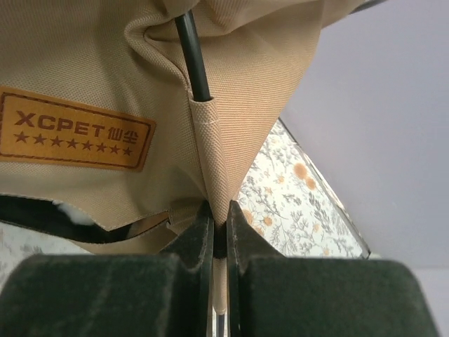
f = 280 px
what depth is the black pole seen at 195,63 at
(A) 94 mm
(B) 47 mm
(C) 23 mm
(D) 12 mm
(A)
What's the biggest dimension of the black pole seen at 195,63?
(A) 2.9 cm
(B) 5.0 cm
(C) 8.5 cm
(A)
